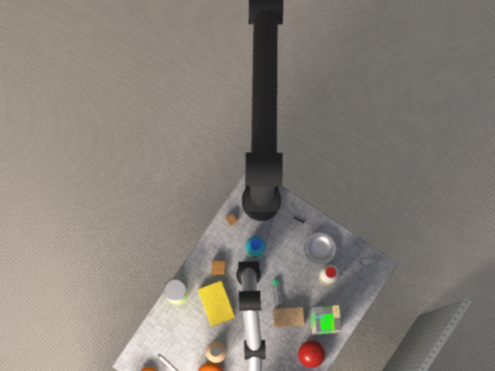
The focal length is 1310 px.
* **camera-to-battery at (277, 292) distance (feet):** 12.3
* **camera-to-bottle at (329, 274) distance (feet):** 11.9
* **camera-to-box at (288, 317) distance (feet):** 12.2
